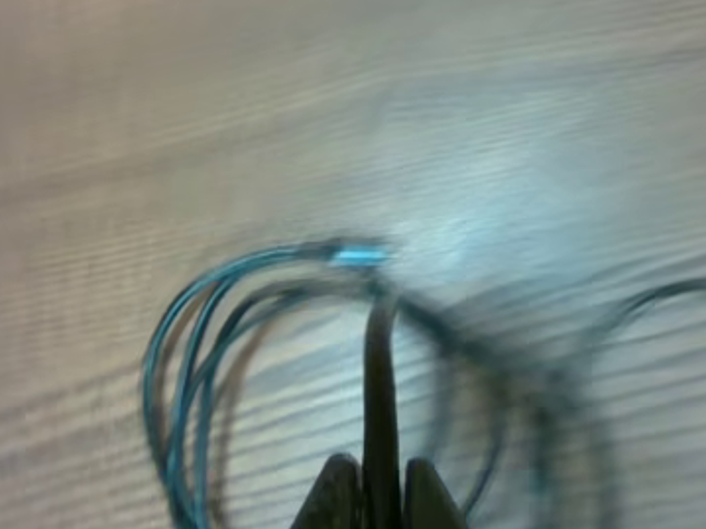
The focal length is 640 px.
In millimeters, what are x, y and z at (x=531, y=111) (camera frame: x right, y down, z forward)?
(80, -69, 280)

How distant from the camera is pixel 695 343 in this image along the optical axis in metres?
0.257

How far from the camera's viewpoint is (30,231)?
0.326 meters

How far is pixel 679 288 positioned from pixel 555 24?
0.423 feet

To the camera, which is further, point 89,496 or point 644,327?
point 89,496

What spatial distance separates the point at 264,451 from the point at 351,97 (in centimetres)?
16.7

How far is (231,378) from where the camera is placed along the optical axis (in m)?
0.298

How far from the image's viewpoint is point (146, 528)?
0.301m

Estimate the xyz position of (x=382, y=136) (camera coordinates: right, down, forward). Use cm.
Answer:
(1.4, -5.9, 29.3)

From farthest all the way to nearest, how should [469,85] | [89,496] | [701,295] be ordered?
[89,496]
[469,85]
[701,295]

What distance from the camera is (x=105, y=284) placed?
315 mm

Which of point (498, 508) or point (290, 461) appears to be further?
point (290, 461)

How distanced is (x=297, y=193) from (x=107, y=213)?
0.096 meters

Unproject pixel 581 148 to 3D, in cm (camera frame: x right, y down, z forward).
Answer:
(10.1, -5.1, 27.4)

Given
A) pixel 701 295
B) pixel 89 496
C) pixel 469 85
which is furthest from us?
pixel 89 496

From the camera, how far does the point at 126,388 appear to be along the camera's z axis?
0.309 metres

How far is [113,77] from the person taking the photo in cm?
32.4

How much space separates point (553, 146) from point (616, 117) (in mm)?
30

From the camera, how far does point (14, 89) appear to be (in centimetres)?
33.5

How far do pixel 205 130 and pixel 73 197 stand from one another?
0.074 m

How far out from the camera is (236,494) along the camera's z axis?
11.55 inches

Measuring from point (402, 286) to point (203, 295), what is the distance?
0.094m
